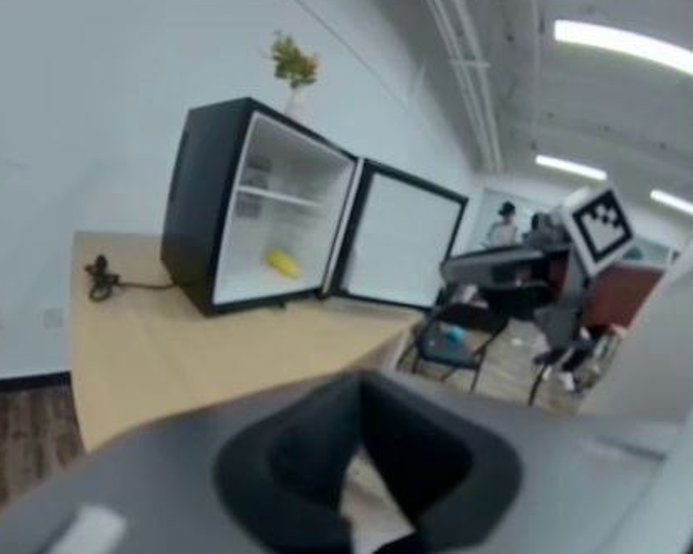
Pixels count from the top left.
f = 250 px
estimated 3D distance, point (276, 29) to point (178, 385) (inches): 61.2
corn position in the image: (284, 262)
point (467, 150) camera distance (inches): 165.4
